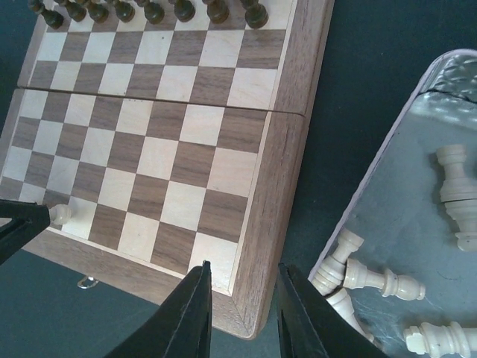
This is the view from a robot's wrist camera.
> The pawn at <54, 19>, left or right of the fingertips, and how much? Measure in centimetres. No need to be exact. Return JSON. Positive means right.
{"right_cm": -18}
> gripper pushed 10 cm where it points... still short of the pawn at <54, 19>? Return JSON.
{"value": true}
